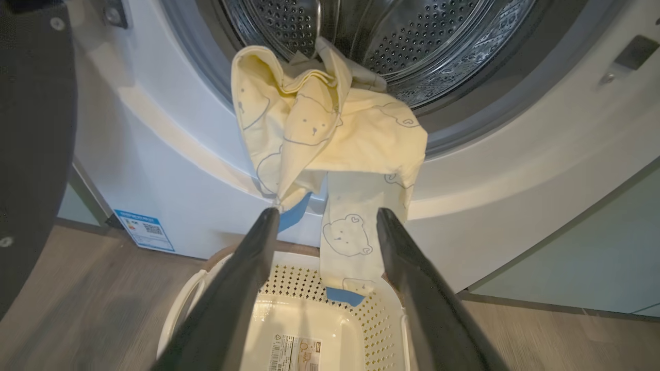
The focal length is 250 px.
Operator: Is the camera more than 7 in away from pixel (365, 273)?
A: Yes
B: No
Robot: A
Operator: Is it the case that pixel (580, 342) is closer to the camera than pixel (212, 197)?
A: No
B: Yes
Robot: A
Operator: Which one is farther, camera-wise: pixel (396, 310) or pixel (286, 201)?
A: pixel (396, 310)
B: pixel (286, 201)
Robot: A
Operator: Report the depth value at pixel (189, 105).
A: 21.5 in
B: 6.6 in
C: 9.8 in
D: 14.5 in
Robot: C
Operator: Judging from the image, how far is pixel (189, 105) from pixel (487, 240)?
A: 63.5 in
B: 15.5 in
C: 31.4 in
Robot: B
